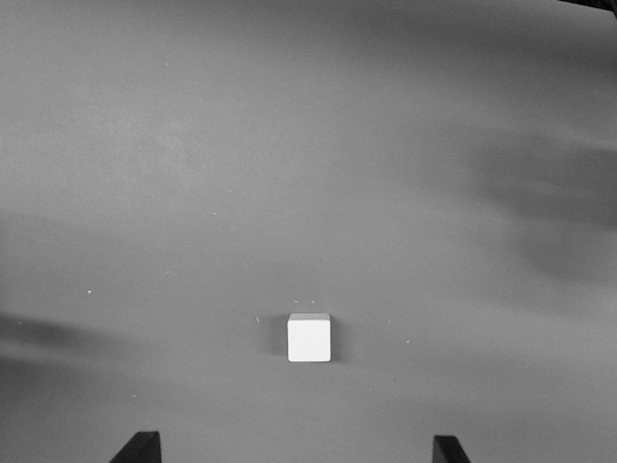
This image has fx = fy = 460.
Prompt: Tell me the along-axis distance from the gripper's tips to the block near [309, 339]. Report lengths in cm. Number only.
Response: 37.3

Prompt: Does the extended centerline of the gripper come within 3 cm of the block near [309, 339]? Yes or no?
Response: No

